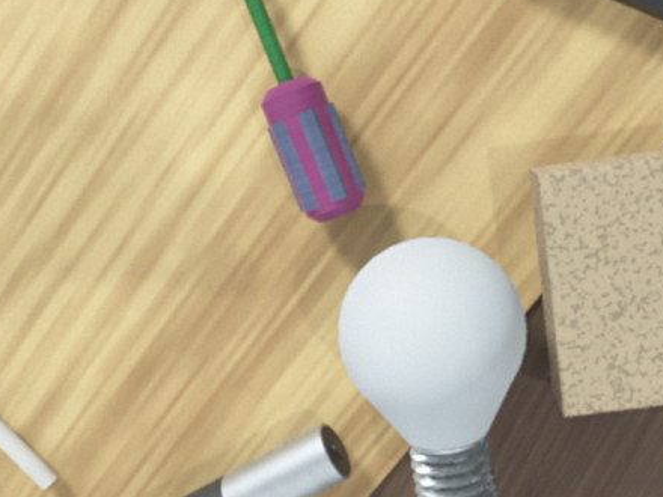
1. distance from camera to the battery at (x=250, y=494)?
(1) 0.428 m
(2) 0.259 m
2
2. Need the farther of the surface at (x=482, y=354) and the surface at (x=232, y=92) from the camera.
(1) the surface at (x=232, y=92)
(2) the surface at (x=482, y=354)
1
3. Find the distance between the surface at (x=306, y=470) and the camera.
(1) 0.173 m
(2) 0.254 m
2
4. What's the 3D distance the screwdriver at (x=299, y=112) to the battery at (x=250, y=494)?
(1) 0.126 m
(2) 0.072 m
1
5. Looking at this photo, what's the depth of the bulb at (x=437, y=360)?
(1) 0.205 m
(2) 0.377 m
1
